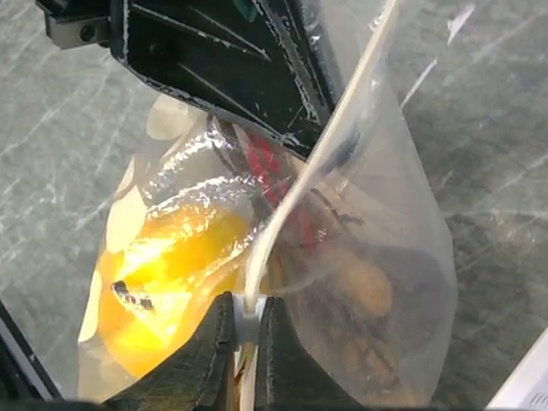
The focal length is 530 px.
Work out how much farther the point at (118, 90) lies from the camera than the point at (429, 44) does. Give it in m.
0.142
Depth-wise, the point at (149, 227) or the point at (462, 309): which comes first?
point at (149, 227)
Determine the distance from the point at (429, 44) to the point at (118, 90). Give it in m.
0.282
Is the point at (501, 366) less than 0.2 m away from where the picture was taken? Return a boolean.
false
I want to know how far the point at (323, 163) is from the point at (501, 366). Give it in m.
0.198
